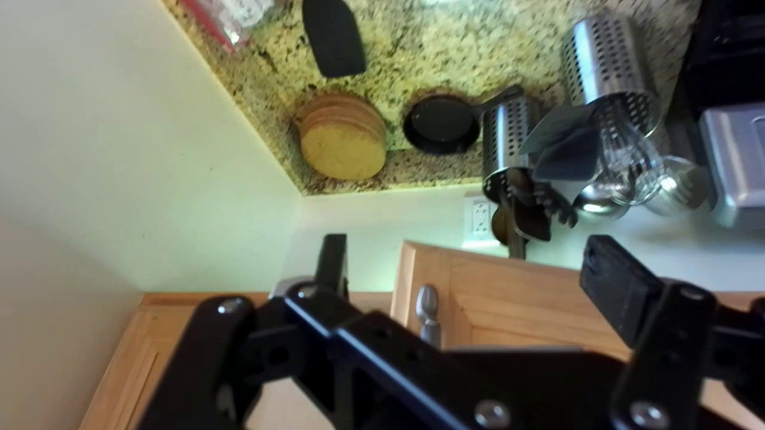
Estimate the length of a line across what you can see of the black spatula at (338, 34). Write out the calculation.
Physical size: about 9.1 cm
Edges: (309, 42), (357, 29)
Size in the image = sqrt((357 - 309)^2 + (42 - 29)^2) = 50 px
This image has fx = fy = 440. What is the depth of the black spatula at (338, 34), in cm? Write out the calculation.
Distance = focal length * physical size / size in the image = 440 * 9.1 / 50 = 80.1 cm
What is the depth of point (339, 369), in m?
0.097
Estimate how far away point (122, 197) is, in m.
0.589
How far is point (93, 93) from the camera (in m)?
0.545
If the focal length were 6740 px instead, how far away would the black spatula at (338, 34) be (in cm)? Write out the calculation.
Distance = focal length * physical size / size in the image = 6740 * 9.1 / 50 = 1226.7 cm
